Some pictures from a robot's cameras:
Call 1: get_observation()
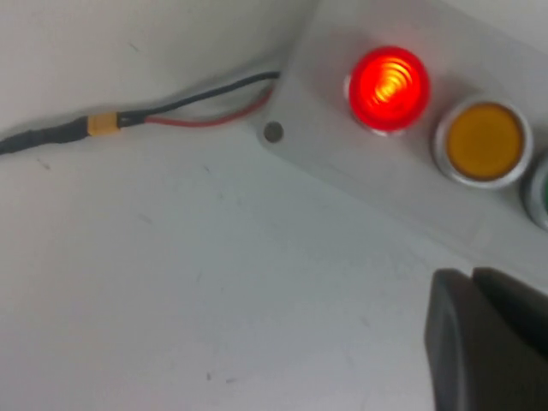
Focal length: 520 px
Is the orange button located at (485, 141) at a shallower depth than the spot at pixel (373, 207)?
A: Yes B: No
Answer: A
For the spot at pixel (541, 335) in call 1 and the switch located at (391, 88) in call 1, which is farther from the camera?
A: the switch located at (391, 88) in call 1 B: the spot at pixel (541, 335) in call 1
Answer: A
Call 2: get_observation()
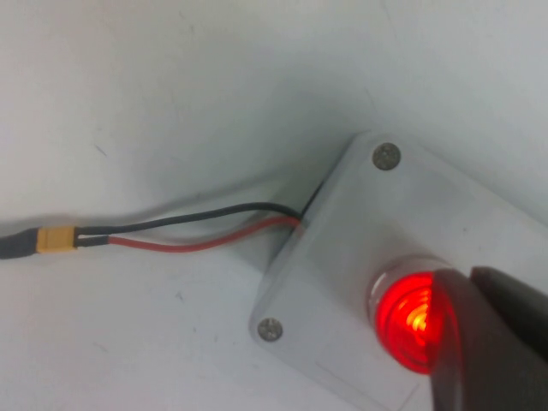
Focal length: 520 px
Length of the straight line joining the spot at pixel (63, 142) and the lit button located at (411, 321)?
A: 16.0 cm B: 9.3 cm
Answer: A
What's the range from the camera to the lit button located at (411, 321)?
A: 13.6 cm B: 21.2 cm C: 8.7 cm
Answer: A
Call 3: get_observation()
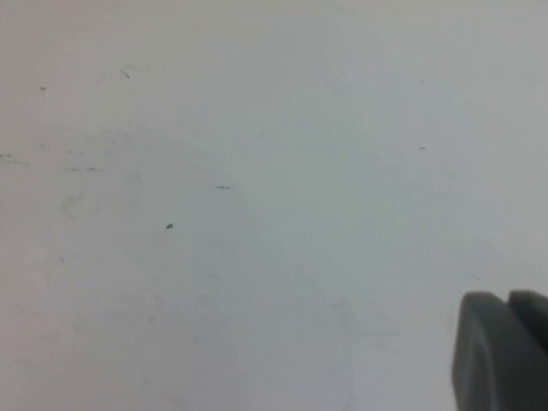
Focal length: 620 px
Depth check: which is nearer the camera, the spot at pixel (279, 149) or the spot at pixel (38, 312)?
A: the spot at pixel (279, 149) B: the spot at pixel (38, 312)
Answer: B
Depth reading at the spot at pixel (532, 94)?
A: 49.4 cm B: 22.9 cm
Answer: A
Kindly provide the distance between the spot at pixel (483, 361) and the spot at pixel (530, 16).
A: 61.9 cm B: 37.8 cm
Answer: A
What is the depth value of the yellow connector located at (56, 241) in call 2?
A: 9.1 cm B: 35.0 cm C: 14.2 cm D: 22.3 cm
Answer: D
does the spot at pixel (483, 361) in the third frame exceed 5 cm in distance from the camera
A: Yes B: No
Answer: A
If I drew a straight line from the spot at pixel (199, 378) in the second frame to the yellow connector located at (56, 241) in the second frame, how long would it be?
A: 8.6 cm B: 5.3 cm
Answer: A
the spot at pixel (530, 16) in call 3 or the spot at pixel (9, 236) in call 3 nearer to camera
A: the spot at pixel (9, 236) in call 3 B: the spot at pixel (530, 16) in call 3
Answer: A
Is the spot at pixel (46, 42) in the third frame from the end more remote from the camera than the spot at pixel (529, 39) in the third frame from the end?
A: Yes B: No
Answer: A
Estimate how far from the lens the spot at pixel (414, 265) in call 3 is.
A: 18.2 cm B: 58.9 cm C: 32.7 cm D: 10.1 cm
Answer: C
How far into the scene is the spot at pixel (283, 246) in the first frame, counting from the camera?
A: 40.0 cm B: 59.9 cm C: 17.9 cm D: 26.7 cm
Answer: D
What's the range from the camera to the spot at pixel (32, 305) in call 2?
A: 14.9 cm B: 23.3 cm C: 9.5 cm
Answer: B
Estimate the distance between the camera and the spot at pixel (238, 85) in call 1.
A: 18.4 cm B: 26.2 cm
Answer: B
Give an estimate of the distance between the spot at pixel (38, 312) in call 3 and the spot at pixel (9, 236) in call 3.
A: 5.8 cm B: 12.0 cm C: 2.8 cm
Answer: A
